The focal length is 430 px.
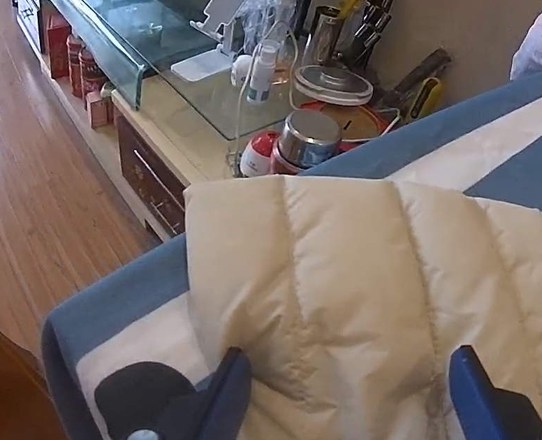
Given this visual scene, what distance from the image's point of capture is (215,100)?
670mm

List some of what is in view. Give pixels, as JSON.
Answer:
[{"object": "glass-topped TV cabinet", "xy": [204, 105]}]

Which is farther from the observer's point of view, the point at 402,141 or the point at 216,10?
the point at 216,10

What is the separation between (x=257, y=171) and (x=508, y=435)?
0.606 metres

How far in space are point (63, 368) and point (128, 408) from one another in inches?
1.46

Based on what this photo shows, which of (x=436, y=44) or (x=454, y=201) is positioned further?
(x=436, y=44)

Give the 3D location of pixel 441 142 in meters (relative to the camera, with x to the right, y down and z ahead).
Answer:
(0.095, -0.045, 0.227)

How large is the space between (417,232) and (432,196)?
24 mm

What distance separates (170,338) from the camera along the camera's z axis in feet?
0.427

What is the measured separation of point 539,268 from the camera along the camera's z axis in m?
0.154

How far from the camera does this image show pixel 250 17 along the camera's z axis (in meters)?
0.672

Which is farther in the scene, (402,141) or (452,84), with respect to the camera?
(452,84)

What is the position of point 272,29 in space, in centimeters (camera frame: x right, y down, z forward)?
(-0.8, -32.0, 67.7)

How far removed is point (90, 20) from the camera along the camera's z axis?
0.853 meters

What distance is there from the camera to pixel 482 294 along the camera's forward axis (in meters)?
0.135

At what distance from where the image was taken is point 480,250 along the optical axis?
0.150 meters

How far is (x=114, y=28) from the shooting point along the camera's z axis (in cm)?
83.7

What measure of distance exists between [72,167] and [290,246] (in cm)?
123.0
